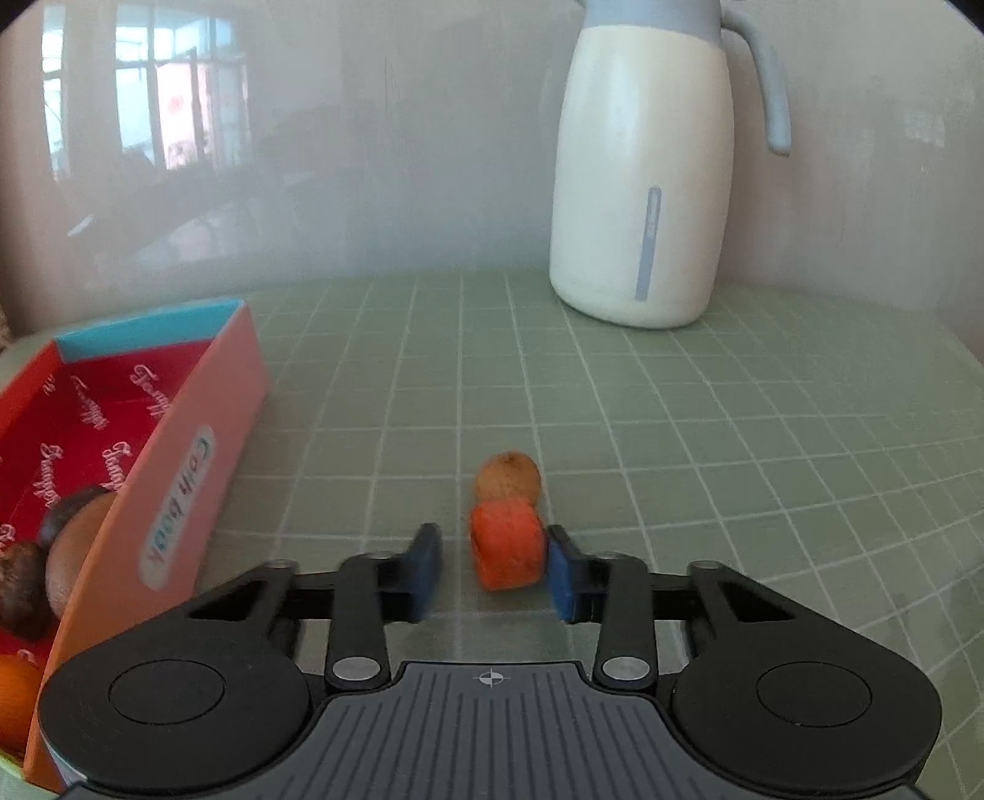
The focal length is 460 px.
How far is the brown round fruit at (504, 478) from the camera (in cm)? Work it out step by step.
True span ≈ 2.5 cm
Endpoints: (475, 476), (541, 481)
Span in the image = sqrt((541 - 475)^2 + (481 - 476)^2) = 66 px
Depth = focal length * true span / span in the image = 460 * 2.5 / 66 = 17.4 cm
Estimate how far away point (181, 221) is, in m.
0.357
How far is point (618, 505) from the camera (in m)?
0.186
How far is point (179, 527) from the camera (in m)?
0.141
